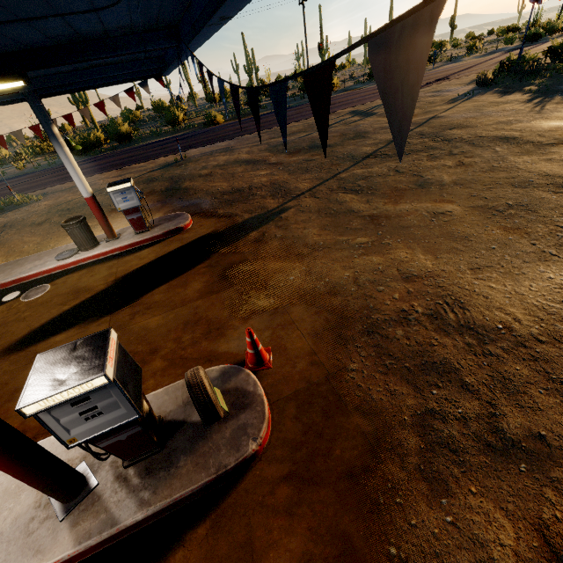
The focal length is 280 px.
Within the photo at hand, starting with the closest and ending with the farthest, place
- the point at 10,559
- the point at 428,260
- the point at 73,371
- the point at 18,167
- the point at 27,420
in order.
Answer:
the point at 73,371
the point at 10,559
the point at 27,420
the point at 428,260
the point at 18,167

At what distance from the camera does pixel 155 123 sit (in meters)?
36.5

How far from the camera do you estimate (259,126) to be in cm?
212

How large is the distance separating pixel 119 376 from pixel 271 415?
1.93 meters

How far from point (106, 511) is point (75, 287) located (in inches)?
233

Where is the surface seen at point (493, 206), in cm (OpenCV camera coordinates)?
(521, -185, 691)

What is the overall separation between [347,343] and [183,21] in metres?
5.08

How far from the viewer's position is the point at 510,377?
3.53m

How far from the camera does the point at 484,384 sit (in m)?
3.52

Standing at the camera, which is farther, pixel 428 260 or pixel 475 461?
pixel 428 260

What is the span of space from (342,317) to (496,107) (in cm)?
1568

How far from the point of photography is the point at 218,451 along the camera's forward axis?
321 centimetres

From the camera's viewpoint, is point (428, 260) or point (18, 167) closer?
point (428, 260)

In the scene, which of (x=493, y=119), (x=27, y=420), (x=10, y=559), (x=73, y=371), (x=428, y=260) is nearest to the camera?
(x=73, y=371)

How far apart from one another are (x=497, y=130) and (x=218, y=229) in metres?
11.3

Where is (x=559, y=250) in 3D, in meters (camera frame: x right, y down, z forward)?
(5.24, -0.59, 5.30)

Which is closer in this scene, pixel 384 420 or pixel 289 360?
pixel 384 420

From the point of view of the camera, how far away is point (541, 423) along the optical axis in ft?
10.1

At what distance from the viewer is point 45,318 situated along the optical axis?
625cm

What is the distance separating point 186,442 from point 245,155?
1405cm

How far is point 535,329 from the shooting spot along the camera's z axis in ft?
13.2

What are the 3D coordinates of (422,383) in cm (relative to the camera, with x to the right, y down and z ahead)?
(186, 135, 370)

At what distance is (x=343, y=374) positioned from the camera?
3982 mm
